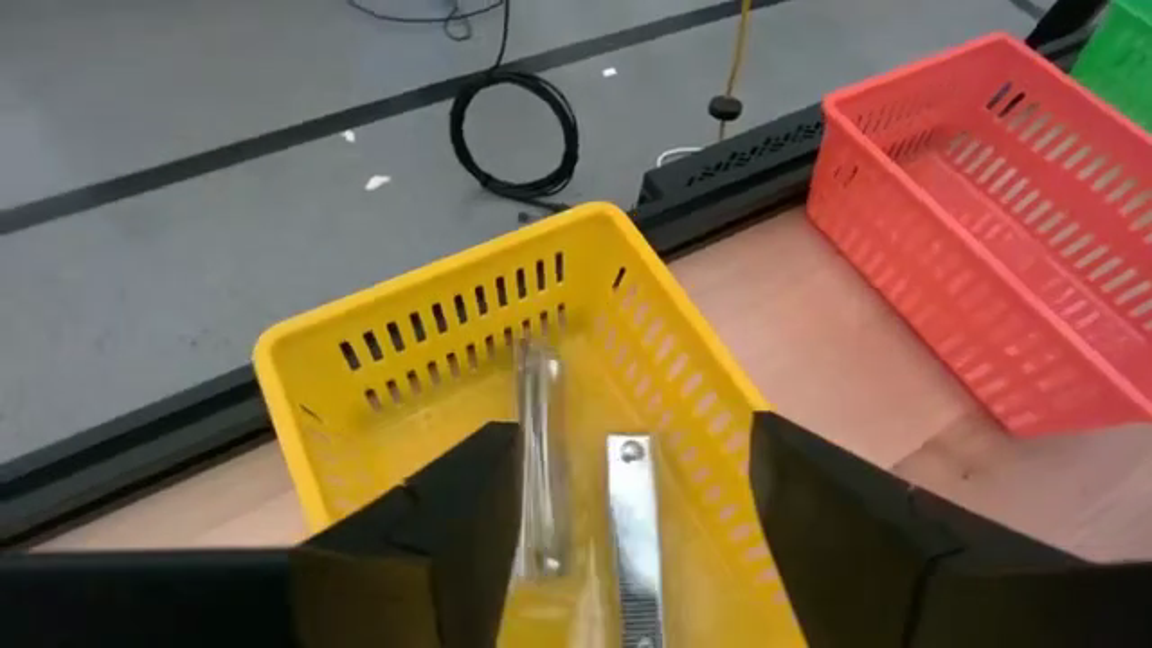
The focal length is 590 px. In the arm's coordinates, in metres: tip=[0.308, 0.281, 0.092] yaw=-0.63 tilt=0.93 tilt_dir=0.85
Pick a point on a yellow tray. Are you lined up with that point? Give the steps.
Yellow tray: at (386, 375)
Going straight down, the gripper lands at: (582, 544)
Offset right in the picture: about -0.064 m
Offset up in the picture: about 0.044 m
Picture right, in the arm's axes = (cos(yaw), sin(yaw)) = (cos(-0.63), sin(-0.63)) = (0.808, -0.589)
Picture up, in the arm's axes = (-sin(yaw), cos(yaw)) = (0.589, 0.808)
Move = offset right * picture right + offset up * picture up = -0.064 * (0.808, -0.589) + 0.044 * (0.589, 0.808) = (-0.026, 0.073) m
Goal = tip + move = (0.308, 0.281) + (-0.026, 0.073) = (0.282, 0.354) m
Distance to move = sqrt((-0.026)^2 + 0.073^2) = 0.077 m
Lined up (within 0.02 m)? 0.077 >= 0.02, so no
